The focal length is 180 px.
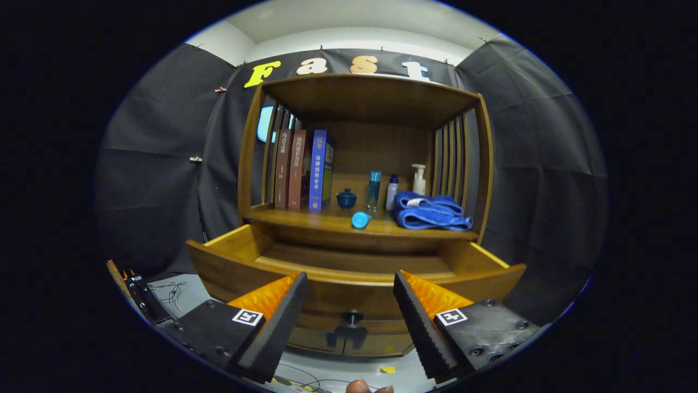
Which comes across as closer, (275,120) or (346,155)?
(275,120)

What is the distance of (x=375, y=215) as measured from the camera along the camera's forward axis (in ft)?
1.625

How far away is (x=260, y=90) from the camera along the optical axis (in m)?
0.305

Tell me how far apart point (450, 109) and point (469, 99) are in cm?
10.2

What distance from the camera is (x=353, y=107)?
0.486 meters

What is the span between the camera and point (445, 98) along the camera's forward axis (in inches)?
13.03

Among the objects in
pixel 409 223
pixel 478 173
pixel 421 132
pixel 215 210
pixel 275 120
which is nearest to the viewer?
pixel 409 223

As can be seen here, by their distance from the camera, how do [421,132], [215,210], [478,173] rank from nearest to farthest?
[421,132] → [478,173] → [215,210]

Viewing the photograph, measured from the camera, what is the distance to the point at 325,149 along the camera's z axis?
509mm

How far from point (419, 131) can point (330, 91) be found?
40.7 cm

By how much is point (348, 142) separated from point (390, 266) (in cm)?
52.4

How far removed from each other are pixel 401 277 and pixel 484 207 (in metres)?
0.302

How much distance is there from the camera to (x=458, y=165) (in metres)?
0.431

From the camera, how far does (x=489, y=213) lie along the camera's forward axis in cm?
75.3

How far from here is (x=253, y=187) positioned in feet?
3.271

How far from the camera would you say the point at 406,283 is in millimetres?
114

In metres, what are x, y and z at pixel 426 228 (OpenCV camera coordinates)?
(0.162, 0.062, 0.367)

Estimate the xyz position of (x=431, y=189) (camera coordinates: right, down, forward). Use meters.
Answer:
(0.299, -0.064, 0.633)

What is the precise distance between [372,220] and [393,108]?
1.287 ft

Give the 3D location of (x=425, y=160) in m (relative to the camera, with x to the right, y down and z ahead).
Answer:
(0.279, -0.194, 0.636)

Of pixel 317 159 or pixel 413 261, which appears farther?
pixel 317 159

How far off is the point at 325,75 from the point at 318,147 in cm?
24.6

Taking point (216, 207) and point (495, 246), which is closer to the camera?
point (495, 246)
